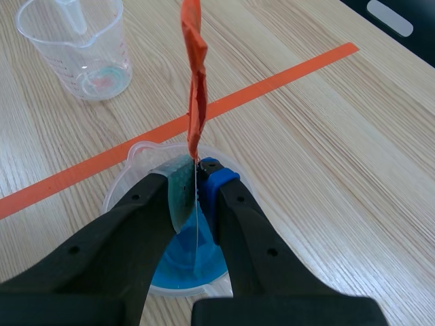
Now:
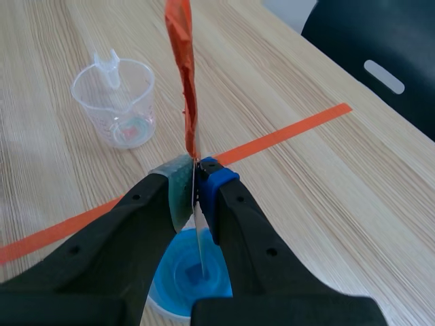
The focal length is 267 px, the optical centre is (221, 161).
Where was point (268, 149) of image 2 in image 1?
[266, 96]
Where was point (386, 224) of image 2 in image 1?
[403, 172]
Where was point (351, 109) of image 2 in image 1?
[357, 49]
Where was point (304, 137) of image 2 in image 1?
[305, 81]
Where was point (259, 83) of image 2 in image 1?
[251, 24]
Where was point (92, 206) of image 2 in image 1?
[60, 169]
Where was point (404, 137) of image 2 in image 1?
[419, 77]
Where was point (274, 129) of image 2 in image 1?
[271, 73]
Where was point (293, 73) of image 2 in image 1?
[289, 11]
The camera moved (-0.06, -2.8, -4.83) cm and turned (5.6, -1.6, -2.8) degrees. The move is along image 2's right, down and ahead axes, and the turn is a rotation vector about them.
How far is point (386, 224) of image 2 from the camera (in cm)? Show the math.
In image 1: (403, 172)
Lens distortion: small
Without the rotation = (403, 172) rotated by (-5.6, 1.6, 2.8) degrees = (415, 208)
Disparity in x = 415 - 386 = 29 px
Pixels from centre = 415 - 221 = 194 px
Depth = (focal length × move right - pixels from centre × move ahead) / disparity = (267 × (-0.06) - 194 × (-4.83)) / 29 = (-16.02 - (-937.02)) / 29 = 921 / 29 = 31.8 cm
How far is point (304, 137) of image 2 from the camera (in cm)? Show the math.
In image 1: (305, 81)
Lens distortion: small
Without the rotation = (305, 81) rotated by (-5.6, 1.6, 2.8) degrees = (314, 112)
Disparity in y = 112 - 137 = -25 px
Pixels from centre = 112 - 161 = -49 px
Depth = (focal length × move down - pixels from centre × move ahead) / disparity = (267 × (-2.8) - (-49) × (-4.83)) / (-25) = (-747.6 - 236.67) / (-25) = -984.27 / (-25) = 39.4 cm
